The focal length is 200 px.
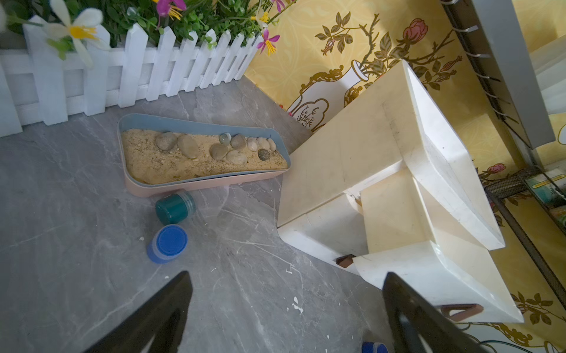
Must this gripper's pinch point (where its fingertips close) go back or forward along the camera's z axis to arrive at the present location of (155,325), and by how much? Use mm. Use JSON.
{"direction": "back", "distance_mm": 23}

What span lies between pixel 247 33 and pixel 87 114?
10.51 inches

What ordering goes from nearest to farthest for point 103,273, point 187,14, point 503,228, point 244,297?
point 103,273 → point 187,14 → point 244,297 → point 503,228

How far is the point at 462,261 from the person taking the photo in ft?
1.087

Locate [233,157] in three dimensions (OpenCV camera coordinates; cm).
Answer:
(-8.1, -2.0, 31.5)

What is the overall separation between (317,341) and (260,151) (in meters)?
0.307

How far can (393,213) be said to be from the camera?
0.216m

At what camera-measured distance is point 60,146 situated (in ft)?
0.706

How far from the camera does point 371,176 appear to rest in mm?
240

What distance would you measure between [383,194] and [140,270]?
285mm

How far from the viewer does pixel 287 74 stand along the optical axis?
532 mm

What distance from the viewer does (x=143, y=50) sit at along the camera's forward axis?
226 mm

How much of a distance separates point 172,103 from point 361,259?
353 mm

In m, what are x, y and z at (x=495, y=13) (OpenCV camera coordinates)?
(0.299, -0.210, 0.280)

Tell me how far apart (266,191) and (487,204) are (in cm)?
39.5

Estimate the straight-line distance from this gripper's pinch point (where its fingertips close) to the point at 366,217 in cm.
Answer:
18.0

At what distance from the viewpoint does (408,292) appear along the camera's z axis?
0.250 ft

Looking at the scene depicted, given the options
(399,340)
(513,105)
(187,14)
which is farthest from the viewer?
(513,105)

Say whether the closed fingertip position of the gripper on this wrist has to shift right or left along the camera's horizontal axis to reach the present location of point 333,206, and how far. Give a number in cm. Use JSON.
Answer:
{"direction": "right", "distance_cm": 6.7}

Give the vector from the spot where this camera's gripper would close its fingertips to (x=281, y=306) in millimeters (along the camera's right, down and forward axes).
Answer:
(-5, 141, 201)

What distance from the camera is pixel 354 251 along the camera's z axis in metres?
0.347

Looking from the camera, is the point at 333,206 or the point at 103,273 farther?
the point at 333,206

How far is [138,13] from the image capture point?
197 mm

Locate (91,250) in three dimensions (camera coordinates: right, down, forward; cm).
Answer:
(-19.2, 7.4, 19.6)

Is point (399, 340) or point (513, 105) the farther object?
point (513, 105)

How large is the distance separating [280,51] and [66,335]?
0.553 m

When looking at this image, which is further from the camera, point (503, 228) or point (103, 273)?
point (503, 228)
